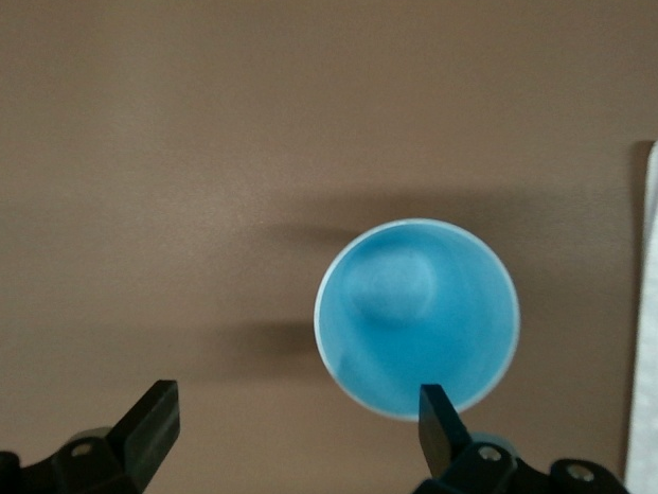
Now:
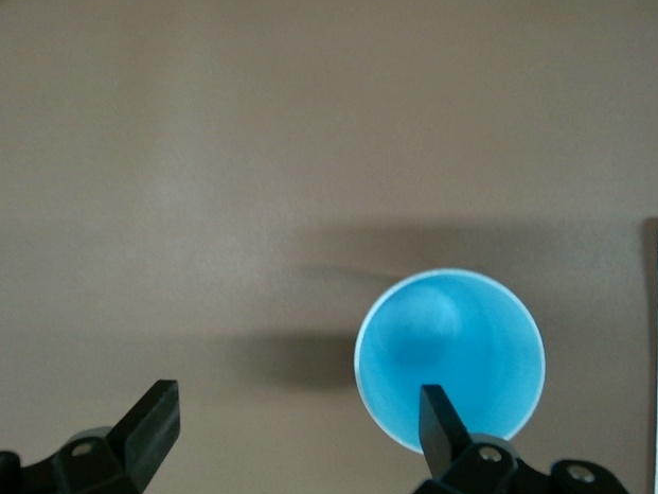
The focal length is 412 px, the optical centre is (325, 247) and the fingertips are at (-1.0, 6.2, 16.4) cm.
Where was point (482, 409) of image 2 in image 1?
[455, 370]
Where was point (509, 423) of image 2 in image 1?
[480, 380]
